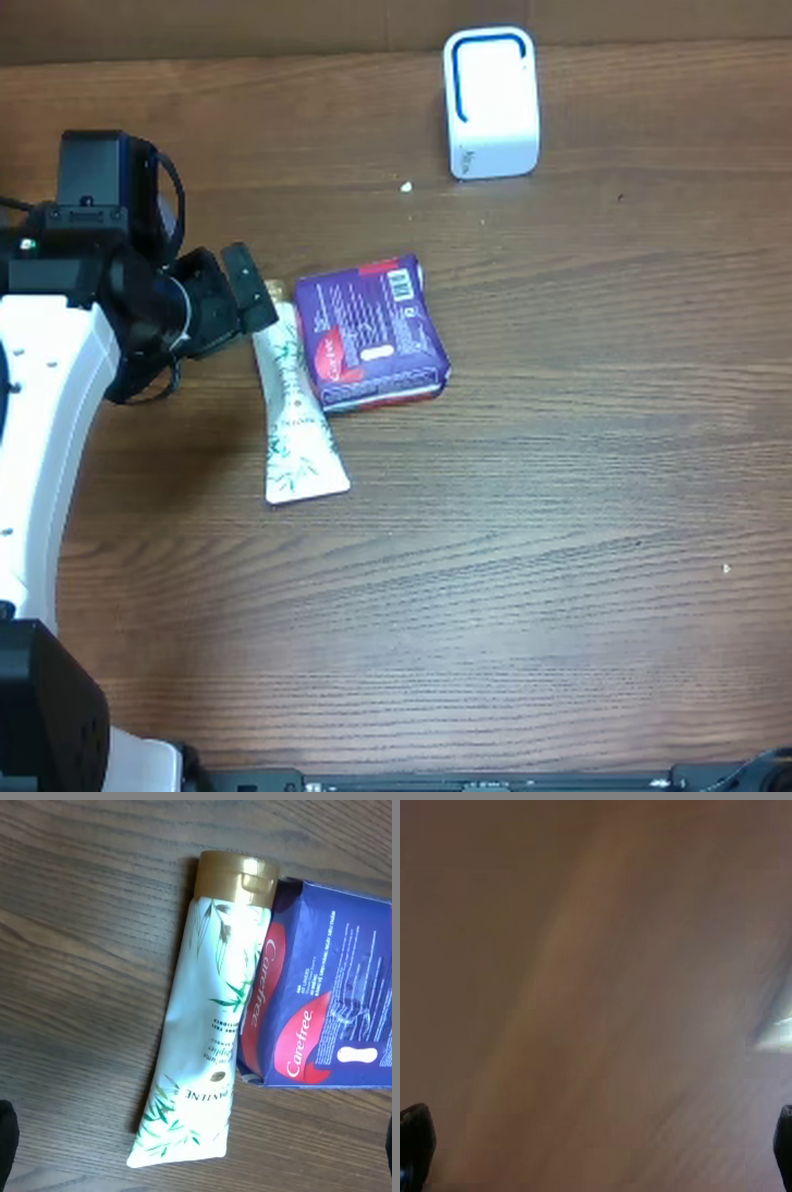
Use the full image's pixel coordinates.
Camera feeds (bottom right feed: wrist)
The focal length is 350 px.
- range to the spot at pixel [406, 935] (centimeters): 40.6
- nearer to lens (the spot at pixel [527, 1079] / the spot at pixel [669, 891]): spot at pixel [669, 891]
- the spot at pixel [415, 1104] or the spot at pixel [485, 901] farther away: spot at pixel [415, 1104]
